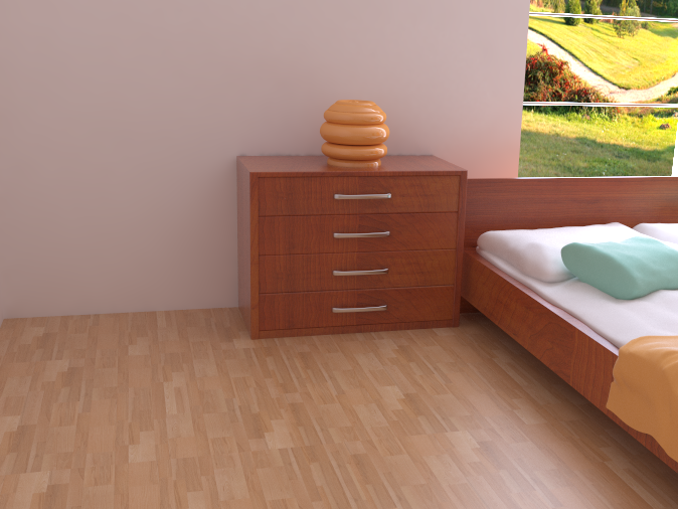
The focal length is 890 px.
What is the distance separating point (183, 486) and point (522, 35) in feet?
7.76

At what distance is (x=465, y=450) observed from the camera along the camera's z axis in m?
2.44

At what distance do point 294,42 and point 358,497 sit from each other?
1934mm

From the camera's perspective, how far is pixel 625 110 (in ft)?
19.9

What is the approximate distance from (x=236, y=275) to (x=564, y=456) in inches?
66.5

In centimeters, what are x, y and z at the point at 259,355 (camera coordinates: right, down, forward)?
(-28, 35, 315)

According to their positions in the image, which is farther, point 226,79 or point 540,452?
point 226,79

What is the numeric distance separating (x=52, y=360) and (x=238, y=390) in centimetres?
69

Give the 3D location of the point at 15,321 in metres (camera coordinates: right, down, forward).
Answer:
(-1.22, 0.25, 3.48)

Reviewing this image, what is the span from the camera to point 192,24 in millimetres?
3393

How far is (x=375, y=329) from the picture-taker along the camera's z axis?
341 cm

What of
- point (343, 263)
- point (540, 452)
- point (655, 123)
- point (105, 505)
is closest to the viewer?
point (105, 505)

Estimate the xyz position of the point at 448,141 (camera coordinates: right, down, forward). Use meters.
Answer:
(0.46, -0.47, 3.72)

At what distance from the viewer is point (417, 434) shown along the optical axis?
2.54 m

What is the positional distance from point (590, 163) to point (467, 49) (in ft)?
9.13

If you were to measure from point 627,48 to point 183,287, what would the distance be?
3789 mm

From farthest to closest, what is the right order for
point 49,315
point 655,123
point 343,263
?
point 655,123
point 49,315
point 343,263

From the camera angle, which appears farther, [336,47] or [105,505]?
[336,47]

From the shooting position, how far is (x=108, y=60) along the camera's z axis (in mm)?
3361

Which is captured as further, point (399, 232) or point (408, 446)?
point (399, 232)

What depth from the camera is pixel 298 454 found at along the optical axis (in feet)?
7.93

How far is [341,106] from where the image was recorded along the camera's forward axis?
3312 millimetres

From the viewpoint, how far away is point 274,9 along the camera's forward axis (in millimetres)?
3444
